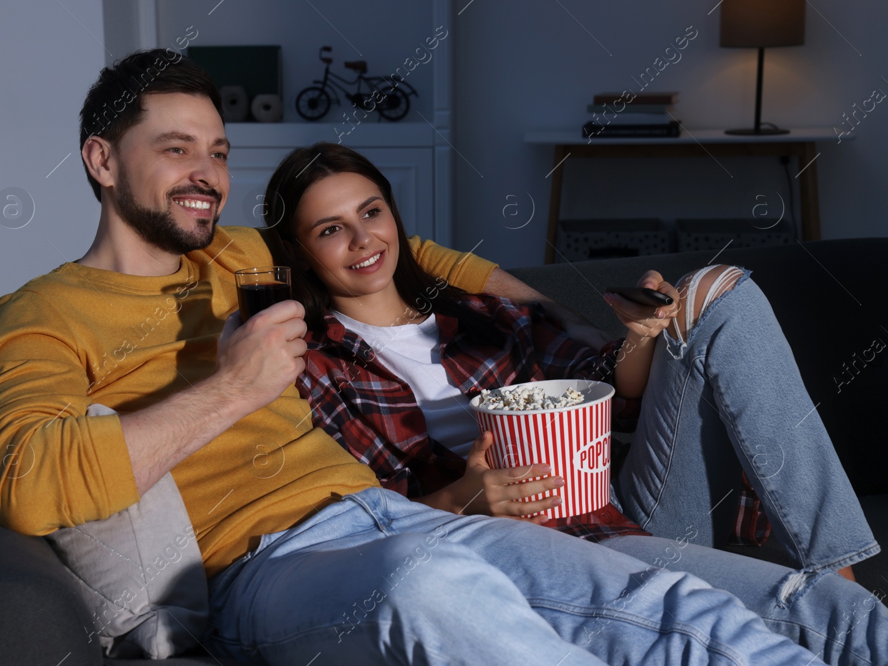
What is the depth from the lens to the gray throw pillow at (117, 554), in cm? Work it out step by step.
Opposite edges: (113, 514), (182, 652)
True size across the line of sight: about 19.5 cm
Apparent size = sqrt((182 - 113)^2 + (652 - 514)^2) = 154 px
Focal length: about 890 px
Depth = focal length * true size / apparent size = 890 * 19.5 / 154 = 112.7 cm
